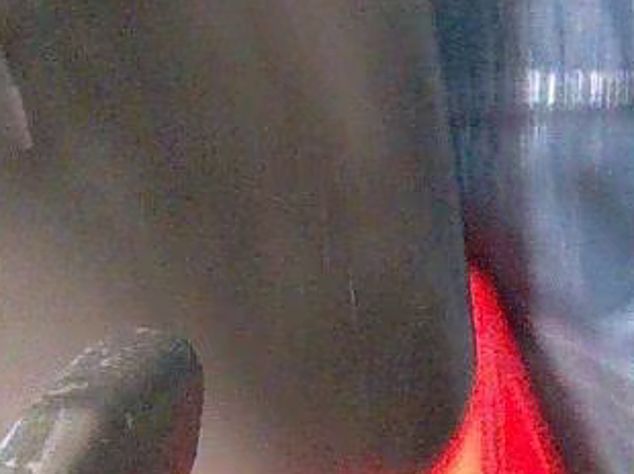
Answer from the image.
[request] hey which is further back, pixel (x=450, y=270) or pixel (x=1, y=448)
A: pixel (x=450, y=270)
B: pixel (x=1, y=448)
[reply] A
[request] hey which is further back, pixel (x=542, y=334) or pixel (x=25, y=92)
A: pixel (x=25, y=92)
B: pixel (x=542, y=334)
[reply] B
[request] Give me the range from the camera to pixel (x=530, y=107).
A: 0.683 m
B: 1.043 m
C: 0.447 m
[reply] C
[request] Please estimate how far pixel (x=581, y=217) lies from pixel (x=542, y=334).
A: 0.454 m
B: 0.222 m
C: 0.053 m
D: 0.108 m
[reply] D
